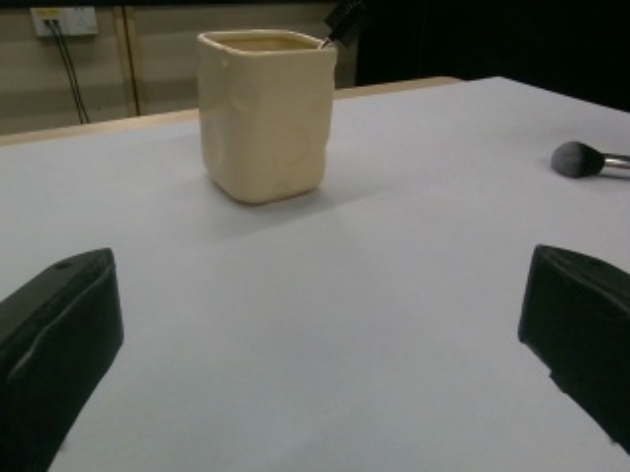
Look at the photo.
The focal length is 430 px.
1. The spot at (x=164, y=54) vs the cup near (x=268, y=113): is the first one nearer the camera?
no
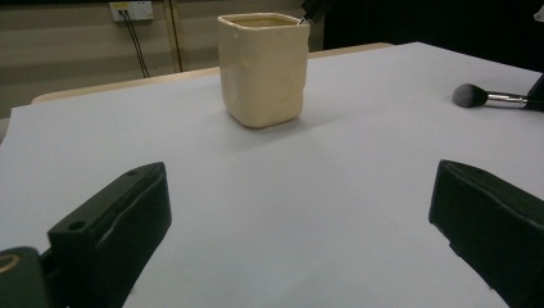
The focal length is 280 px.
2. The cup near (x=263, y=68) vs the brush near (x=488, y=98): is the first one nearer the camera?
yes
